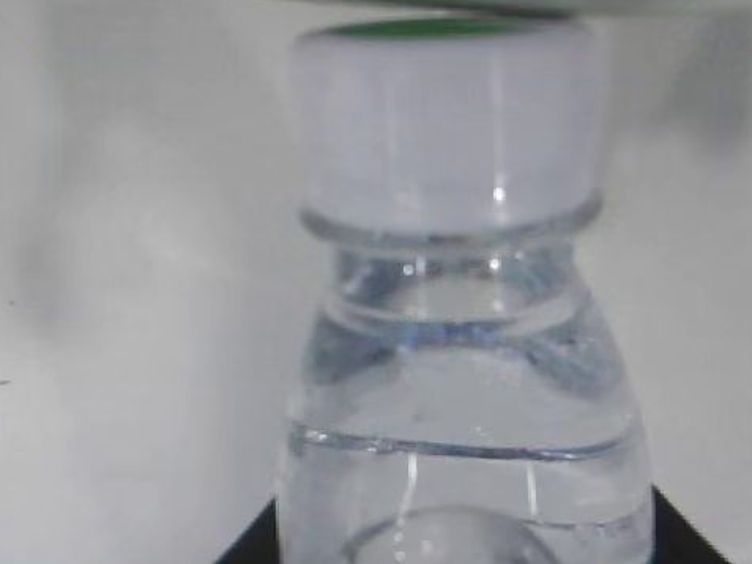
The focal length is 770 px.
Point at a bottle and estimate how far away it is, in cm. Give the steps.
Pixel: (459, 304)
Endpoints: (301, 378), (625, 378)
Size in the image = 625 − 301 = 324 px
Actual size ≈ 8.0 cm
Distance = focal length × actual size / size in the image = 770 × 8.0 / 324 = 19.0 cm
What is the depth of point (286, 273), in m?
0.187
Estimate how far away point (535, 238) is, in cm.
18.2
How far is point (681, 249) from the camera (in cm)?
18.2
